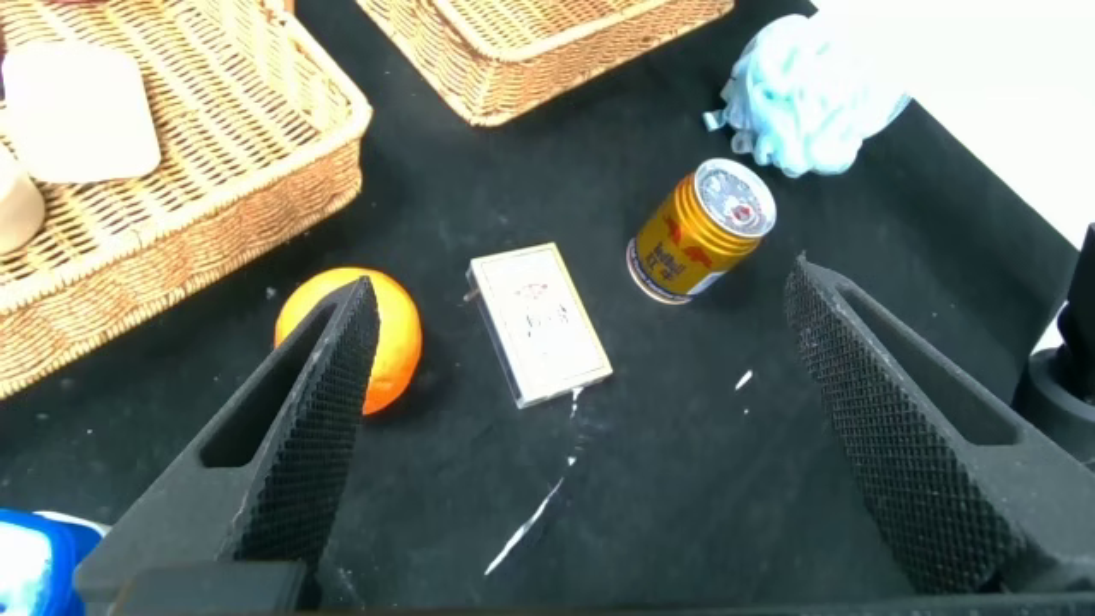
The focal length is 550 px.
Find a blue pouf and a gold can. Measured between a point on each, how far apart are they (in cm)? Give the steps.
Blue pouf: at (813, 94), depth ≈ 44.5 cm
Gold can: at (700, 231), depth ≈ 34.6 cm
Gap across the image ≈ 17.4 cm
Depth gap = 44.5 - 34.6 = 9.9 cm
Straight-line distance = √(gap across the image² + depth gap²) = √(17.4² + 9.9²) = 20.0 cm
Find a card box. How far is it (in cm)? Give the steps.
Position in the image: (539, 322)
Edge pixels: (512, 250), (567, 393)
Span in the image = √((567 - 512)² + (393 - 250)²) = 153 px
Actual span ≈ 9.9 cm
Distance = focal length × actual span / span in the image = 550 × 9.9 / 153 = 35.6 cm
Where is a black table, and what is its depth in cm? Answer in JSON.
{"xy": [719, 462], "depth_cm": 36.2}
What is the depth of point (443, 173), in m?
0.393
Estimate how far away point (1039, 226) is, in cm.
61.1
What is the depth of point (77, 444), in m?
0.259
